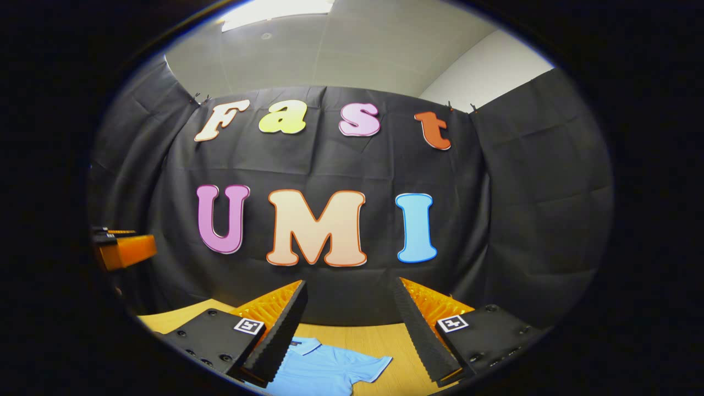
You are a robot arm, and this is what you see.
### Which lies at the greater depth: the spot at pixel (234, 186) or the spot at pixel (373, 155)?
The spot at pixel (373, 155)

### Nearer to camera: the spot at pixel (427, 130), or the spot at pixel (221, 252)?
The spot at pixel (221, 252)

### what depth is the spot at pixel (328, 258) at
About 57.3 centimetres

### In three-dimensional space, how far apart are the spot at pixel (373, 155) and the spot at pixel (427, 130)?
About 40.6 centimetres

